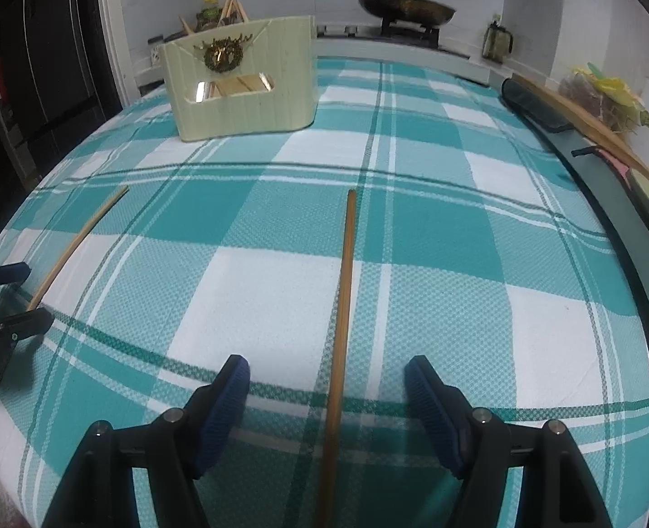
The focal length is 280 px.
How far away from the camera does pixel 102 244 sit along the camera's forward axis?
0.17m

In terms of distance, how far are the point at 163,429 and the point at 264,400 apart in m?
0.05

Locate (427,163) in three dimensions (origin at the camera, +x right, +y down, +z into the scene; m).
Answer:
(0.092, -0.092, 0.228)

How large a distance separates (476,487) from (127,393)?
5.97 inches

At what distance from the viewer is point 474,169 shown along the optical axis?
0.744ft

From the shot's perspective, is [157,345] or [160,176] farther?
[160,176]

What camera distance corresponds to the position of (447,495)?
7.7 cm

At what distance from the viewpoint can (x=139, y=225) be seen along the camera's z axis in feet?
0.60

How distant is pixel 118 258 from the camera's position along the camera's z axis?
0.16 meters

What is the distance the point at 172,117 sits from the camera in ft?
1.12

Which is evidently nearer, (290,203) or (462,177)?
(290,203)

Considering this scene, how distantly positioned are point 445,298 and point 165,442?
0.14 metres

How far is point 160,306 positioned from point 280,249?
0.260ft

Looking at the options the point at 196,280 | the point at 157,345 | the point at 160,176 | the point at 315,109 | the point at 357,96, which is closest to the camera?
the point at 157,345

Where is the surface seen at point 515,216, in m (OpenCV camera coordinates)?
(0.154, -0.042, 0.185)

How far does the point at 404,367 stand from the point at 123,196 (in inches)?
10.92

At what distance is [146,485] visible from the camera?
76mm

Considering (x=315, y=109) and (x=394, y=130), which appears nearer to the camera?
(x=394, y=130)

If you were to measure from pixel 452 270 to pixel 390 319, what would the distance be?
0.05 m

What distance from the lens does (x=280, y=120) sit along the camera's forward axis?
10.17 inches

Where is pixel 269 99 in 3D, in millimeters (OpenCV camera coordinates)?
(-54, -165, 239)

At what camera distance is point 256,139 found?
26.2 centimetres

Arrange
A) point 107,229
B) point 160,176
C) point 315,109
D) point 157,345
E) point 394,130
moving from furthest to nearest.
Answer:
point 315,109 > point 394,130 > point 160,176 > point 107,229 > point 157,345
